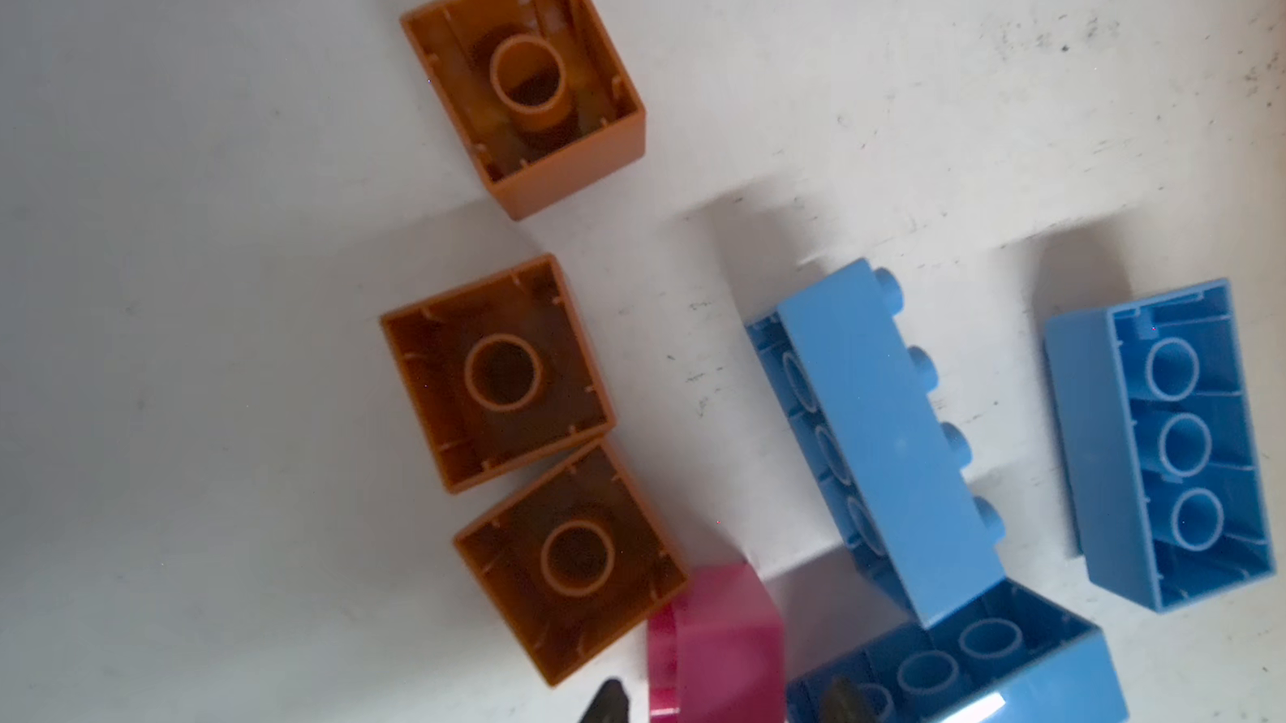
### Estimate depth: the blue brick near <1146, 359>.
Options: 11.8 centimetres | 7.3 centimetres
11.8 centimetres

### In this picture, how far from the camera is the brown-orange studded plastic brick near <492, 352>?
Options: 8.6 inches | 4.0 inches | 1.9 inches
4.0 inches

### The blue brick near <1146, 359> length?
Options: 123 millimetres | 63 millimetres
63 millimetres

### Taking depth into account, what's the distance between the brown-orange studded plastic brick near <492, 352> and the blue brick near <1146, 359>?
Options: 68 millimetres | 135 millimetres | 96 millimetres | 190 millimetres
135 millimetres

